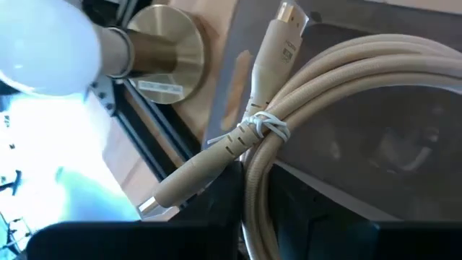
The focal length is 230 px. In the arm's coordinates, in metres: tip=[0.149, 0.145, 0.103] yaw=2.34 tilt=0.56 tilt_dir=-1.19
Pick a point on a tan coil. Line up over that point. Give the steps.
Tan coil: pixel (317, 94)
Going straight down, the gripper lands at: (308, 137)
Error right in the image ≈ 0.028 m
Error up in the image ≈ 0.036 m
Image right, in the arm's axes = (cos(yaw), sin(yaw)) = (cos(2.34), sin(2.34)) = (-0.696, 0.718)
Image up, in the arm's axes = (-sin(yaw), cos(yaw)) = (-0.718, -0.696)
Move = error right · image right + error up · image up = 0.028 · (-0.696, 0.718) + 0.036 · (-0.718, -0.696) = (-0.045, -0.005) m
Target = tip + move = (0.149, 0.145) + (-0.045, -0.005) = (0.104, 0.140) m
Length of the move = √((-0.045)² + (-0.005)²) = 0.045 m
Lined up before the move (within 0.02 m)? 0.045 ≥ 0.02, so no
